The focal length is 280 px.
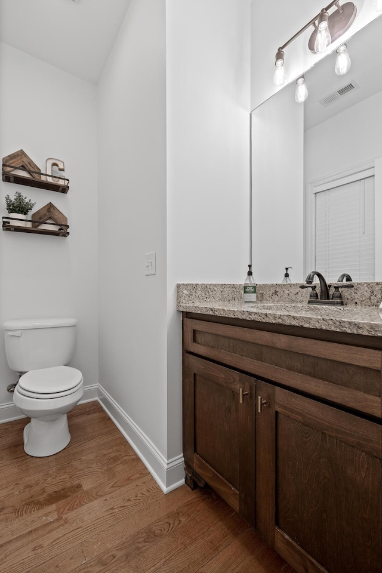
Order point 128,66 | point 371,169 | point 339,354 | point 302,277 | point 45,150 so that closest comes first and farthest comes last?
point 339,354, point 371,169, point 302,277, point 128,66, point 45,150

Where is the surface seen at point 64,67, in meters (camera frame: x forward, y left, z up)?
(2.12, 0.97, 1.67)

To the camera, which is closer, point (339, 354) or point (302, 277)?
point (339, 354)

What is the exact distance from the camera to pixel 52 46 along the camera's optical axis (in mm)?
1935

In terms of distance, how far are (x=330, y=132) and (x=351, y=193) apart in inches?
13.0

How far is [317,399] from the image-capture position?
2.41ft

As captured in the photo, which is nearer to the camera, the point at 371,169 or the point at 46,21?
the point at 371,169

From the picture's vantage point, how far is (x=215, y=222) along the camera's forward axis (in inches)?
57.9

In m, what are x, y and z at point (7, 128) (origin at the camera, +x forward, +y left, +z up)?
(1.92, 1.27, 1.09)

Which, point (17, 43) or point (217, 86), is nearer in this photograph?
point (217, 86)

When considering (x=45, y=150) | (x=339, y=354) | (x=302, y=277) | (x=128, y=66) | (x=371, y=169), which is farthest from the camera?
(x=45, y=150)

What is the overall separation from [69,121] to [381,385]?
8.43 ft

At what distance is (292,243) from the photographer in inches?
57.1

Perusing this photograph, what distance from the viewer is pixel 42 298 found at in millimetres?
2062

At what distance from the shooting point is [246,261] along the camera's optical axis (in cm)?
164

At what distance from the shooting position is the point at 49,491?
1273 millimetres

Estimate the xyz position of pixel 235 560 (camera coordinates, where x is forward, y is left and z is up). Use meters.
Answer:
(0.95, -0.15, -0.94)

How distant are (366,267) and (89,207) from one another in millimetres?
2000

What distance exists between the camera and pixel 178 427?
132 cm

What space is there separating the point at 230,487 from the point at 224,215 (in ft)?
4.06

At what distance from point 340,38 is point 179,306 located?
4.57 ft

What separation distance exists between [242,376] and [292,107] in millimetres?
1397

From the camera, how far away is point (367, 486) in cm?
63
